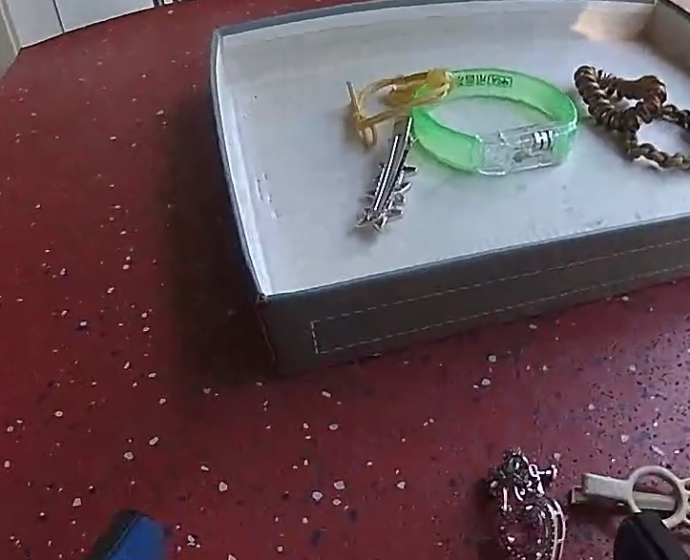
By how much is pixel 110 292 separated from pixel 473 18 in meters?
0.25

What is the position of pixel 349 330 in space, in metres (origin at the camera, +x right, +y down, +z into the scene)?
(0.001, 0.014, 0.167)

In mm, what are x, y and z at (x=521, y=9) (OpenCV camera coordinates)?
(103, -168, 322)

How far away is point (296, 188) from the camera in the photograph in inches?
9.47

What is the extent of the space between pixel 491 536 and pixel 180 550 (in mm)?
84

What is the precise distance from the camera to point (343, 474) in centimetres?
15.5

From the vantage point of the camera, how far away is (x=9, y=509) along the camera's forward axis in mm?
154

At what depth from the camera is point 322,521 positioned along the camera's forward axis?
146 mm

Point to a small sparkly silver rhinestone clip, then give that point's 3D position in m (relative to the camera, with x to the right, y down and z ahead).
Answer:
(525,511), at (0.046, 0.059, 0.137)

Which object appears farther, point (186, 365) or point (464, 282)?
point (186, 365)

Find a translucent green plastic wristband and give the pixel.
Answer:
(491,119)

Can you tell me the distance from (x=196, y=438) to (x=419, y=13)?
0.26m

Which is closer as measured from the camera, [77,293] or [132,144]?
[77,293]

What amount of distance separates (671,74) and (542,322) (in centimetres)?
22.9

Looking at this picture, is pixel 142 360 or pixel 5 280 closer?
pixel 142 360

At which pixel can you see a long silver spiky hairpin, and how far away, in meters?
(386, 181), 0.227 meters

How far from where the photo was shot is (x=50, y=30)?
96.6 cm

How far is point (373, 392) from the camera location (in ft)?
0.57

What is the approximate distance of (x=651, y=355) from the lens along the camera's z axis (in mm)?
173

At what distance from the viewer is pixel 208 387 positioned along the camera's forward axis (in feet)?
0.59
